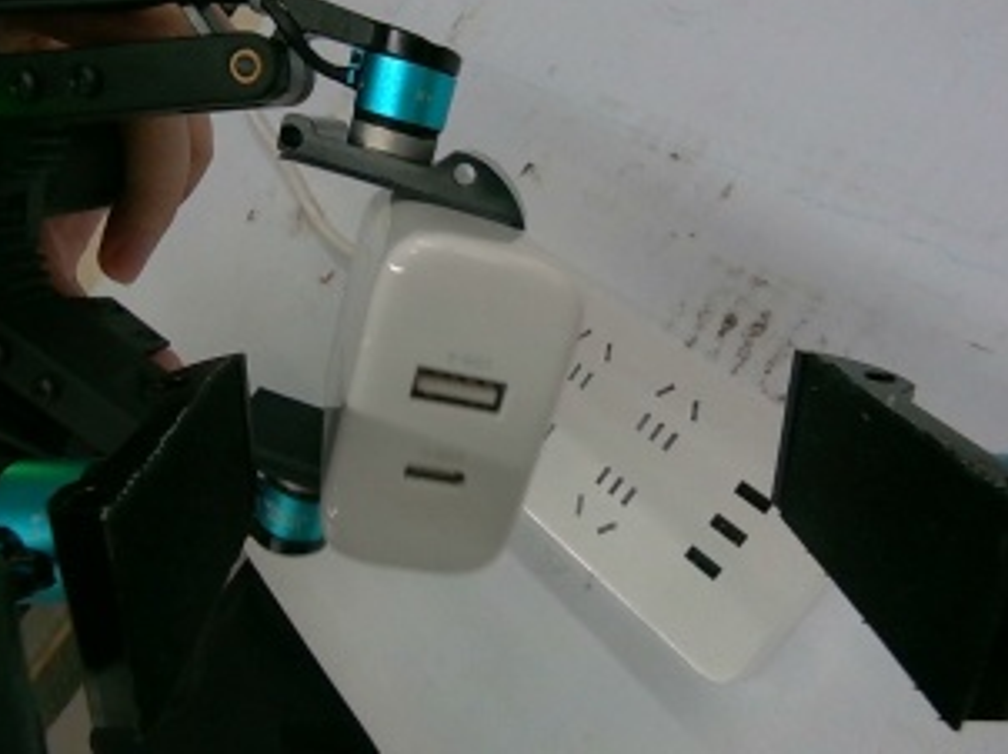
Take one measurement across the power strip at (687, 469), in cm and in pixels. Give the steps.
True size ≈ 8.8 cm
Opposite edges: (592, 572), (760, 392)
Apparent size = √((760 − 592)² + (572 − 392)²) = 246 px
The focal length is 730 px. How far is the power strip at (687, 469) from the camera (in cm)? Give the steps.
Distance = focal length × true size ÷ apparent size = 730 × 8.8 ÷ 246 = 26.1 cm
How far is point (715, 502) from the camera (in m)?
0.249
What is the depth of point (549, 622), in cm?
29.8
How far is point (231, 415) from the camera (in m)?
0.093
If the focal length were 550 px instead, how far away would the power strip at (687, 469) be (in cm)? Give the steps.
Distance = focal length × true size ÷ apparent size = 550 × 8.8 ÷ 246 = 19.7 cm
